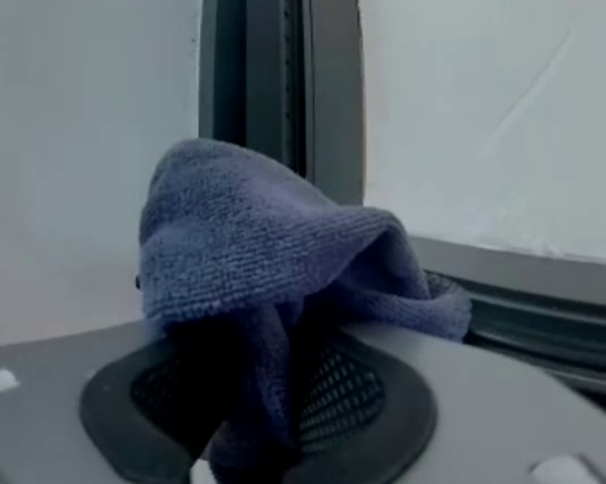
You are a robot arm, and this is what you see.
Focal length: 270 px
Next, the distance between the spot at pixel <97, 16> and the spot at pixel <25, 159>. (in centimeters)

11.9 cm.

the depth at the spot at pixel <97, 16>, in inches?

4.5 in.

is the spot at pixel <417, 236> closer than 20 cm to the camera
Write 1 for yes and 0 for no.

1

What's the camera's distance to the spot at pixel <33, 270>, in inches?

5.7 in.

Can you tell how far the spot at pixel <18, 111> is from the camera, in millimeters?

106 mm.

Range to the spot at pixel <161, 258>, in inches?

2.6 in.

